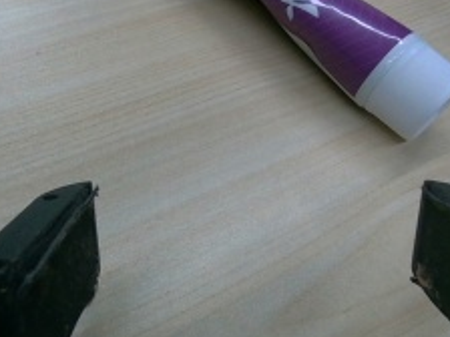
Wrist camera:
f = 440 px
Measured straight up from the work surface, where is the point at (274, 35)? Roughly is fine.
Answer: 0 centimetres.
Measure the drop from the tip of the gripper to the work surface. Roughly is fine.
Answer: 2 centimetres.
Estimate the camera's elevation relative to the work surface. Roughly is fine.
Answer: 12 centimetres.
